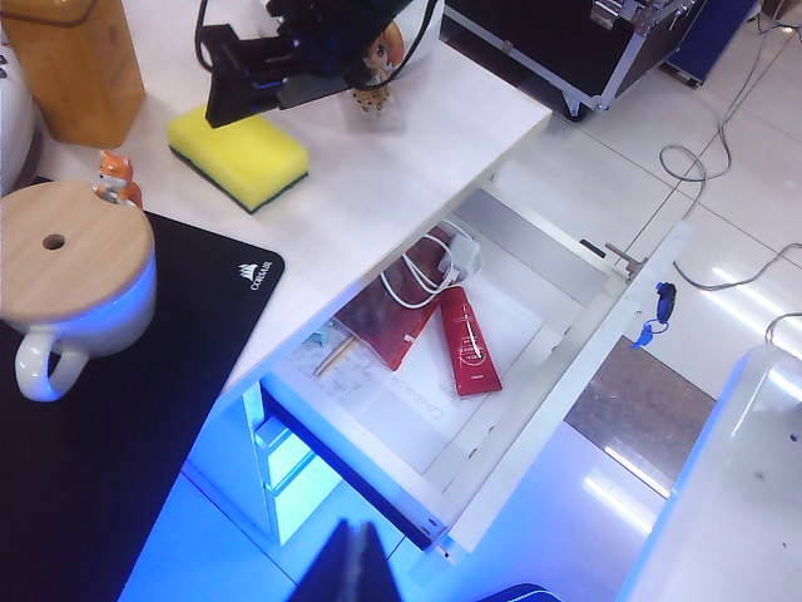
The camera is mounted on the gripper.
Operator: To get to the sponge, what vertical direction in the photo does the drawer at [439, 460] need to move in?
(A) up (B) down
Robot: A
Operator: From where the camera sits, is the drawer at [439, 460] closer or farther than the small figurine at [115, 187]?
(A) closer (B) farther
Robot: B
Operator: Tell me whether the drawer at [439, 460] needs to go down or up in the image to reach the small figurine.
(A) up (B) down
Robot: A
Operator: In relation to the small figurine, is the sponge right or left in the image?
(A) left (B) right
Robot: B
Operator: Is the measured width of the sponge below 20 cm?
(A) No (B) Yes
Robot: B
Operator: In the picture, would the drawer at [439, 460] be moved right or left to get to the sponge?
(A) right (B) left
Robot: B
